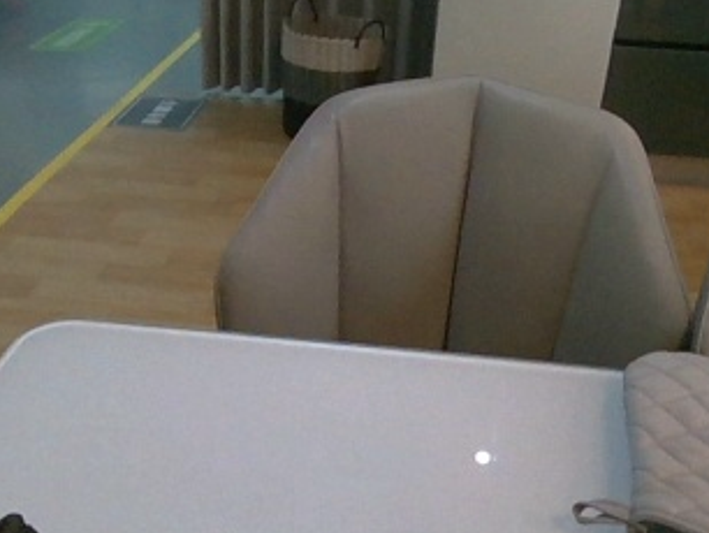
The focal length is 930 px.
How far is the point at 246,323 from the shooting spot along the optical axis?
2.907ft

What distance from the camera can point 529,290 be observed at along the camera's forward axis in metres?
0.925

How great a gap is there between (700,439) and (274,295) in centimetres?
40.8

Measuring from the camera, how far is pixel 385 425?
719mm

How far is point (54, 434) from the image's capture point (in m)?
0.690

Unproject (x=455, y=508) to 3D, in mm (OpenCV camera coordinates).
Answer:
(69, 166, 623)

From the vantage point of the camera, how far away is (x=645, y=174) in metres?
0.898

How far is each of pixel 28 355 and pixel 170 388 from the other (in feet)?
0.456

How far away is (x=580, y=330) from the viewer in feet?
3.002

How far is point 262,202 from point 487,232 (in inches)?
8.67

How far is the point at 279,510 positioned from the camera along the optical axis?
0.615 metres

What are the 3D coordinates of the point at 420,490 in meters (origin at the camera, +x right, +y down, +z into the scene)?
(0.046, 0.158, 0.641)

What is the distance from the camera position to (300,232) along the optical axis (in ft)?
2.895

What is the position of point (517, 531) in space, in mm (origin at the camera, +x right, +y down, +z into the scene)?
(108, 176, 601)

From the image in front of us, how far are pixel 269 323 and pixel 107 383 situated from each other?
7.26 inches

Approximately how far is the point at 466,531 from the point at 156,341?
1.192 ft

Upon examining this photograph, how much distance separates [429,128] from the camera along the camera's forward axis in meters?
0.893
